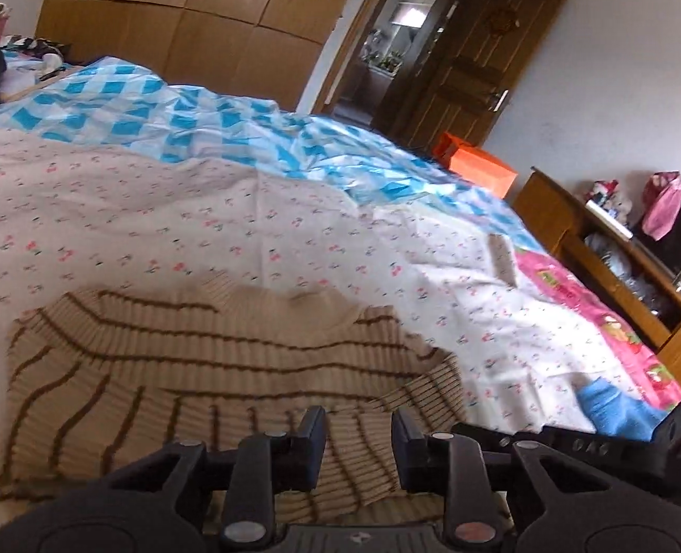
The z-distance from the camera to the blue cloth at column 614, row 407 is 0.404 m.
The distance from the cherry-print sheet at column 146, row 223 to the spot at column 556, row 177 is 2.196 m.
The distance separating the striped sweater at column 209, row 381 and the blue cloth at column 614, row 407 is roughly 0.486 m.
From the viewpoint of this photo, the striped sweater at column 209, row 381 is 0.258 m away.
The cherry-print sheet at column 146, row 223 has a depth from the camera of 0.375 m.
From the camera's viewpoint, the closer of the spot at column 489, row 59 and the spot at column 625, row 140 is the spot at column 625, row 140.
